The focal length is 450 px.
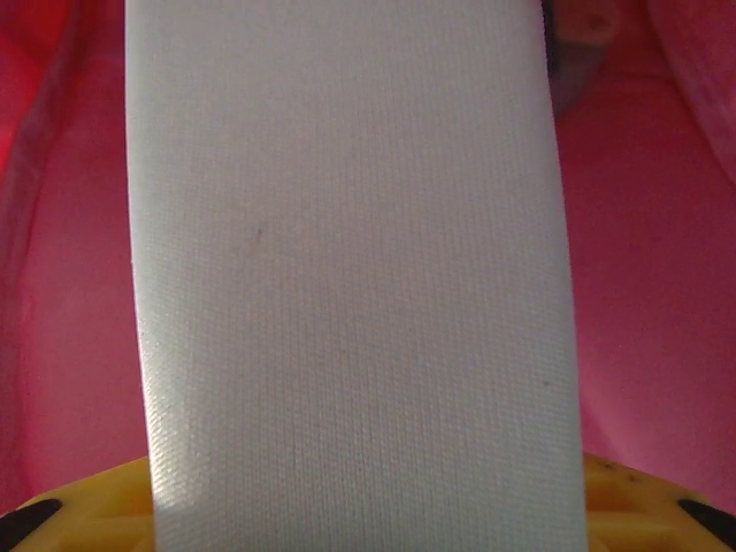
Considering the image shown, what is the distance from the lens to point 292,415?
0.058m

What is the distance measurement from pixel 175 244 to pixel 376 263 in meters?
0.029

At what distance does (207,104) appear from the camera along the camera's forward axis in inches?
2.66

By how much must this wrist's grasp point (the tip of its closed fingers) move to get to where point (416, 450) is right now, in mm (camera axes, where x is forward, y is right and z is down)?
(-34, 6, -13)

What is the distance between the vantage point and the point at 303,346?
0.200ft

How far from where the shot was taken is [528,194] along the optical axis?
0.064 m

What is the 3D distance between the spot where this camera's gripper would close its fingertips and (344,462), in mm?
37

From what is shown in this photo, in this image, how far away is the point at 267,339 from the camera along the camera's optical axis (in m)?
0.061

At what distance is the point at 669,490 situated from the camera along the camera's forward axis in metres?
0.065

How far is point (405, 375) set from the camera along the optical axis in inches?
2.41

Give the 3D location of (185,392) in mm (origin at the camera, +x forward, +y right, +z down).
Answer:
(60, -24, 15)

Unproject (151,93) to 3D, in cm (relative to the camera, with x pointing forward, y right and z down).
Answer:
(6.7, -3.3, -2.8)

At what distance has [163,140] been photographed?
0.217 ft

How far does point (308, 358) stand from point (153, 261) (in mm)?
26

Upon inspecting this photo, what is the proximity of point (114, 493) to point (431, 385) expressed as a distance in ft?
0.159

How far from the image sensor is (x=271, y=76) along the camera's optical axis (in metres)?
0.068

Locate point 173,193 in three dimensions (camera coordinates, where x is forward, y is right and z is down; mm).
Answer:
(65, -28, -12)

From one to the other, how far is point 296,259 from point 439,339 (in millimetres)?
23

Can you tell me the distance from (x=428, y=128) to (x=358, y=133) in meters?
0.010

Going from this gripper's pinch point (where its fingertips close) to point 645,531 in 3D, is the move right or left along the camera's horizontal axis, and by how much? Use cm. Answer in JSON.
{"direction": "right", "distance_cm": 3.4}
